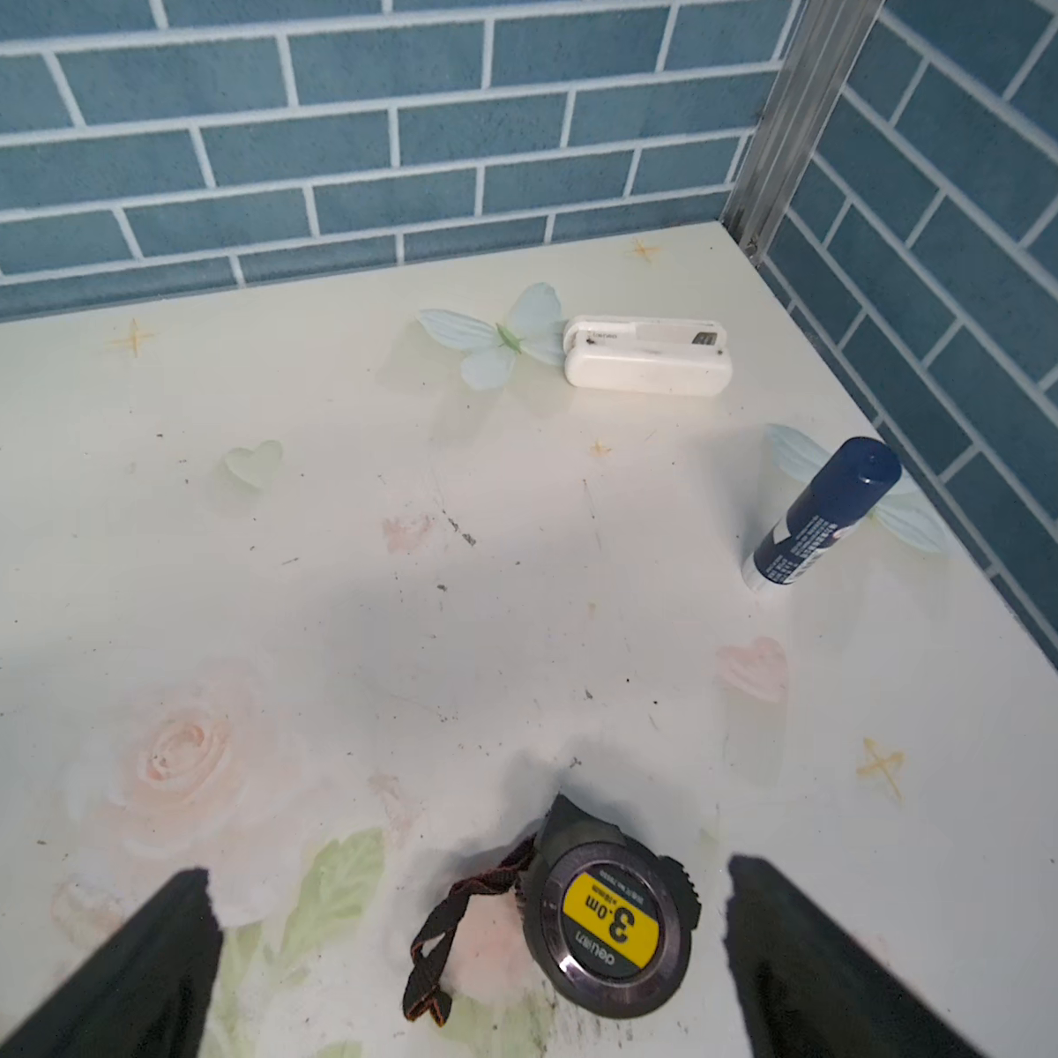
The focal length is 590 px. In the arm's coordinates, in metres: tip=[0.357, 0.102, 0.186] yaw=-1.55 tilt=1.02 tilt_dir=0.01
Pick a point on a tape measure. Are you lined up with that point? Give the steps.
Tape measure: at (608, 897)
Where the gripper would land if lowered vertically: (452, 922)
Offset right in the picture ≈ 0.057 m
Offset up in the picture ≈ 0.008 m
Picture right, in the arm's axes = (cos(yaw), sin(yaw)) = (cos(-1.55), sin(-1.55)) = (0.021, -1.000)
Picture up, in the arm's axes = (-sin(yaw), cos(yaw)) = (1.000, 0.021)
Move = offset right × picture right + offset up × picture up = 0.057 × (0.021, -1.000) + 0.008 × (1.000, 0.021) = (0.009, -0.057) m
Target = tip + move = (0.357, 0.102) + (0.009, -0.057) = (0.366, 0.045) m
Length of the move = √(0.009² + (-0.057)²) = 0.058 m
Lined up (within 0.02 m)? 0.058 ≥ 0.02, so no
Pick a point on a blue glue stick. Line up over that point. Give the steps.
Blue glue stick: at (855, 479)
Where the gripper would land if lowered vertically: (452, 922)
Offset right in the picture ≈ 0.169 m
Offset up in the picture ≈ 0.152 m
Picture right, in the arm's axes = (cos(yaw), sin(yaw)) = (cos(-1.55), sin(-1.55)) = (0.021, -1.000)
Picture up, in the arm's axes = (-sin(yaw), cos(yaw)) = (1.000, 0.021)
Move = offset right × picture right + offset up × picture up = 0.169 × (0.021, -1.000) + 0.152 × (1.000, 0.021) = (0.156, -0.166) m
Target = tip + move = (0.357, 0.102) + (0.156, -0.166) = (0.513, -0.064) m
Length of the move = √(0.156² + (-0.166)²) = 0.228 m
Already lined up (within 0.02 m)? 0.228 ≥ 0.02, so no
